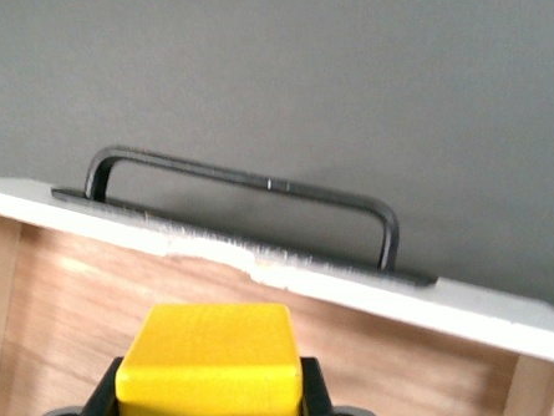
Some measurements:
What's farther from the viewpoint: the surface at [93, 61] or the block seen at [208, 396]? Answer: surface at [93, 61]
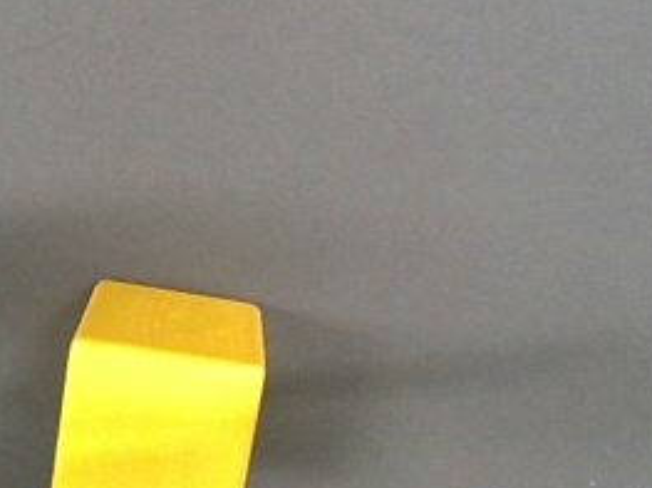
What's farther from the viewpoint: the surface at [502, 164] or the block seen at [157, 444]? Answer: surface at [502, 164]
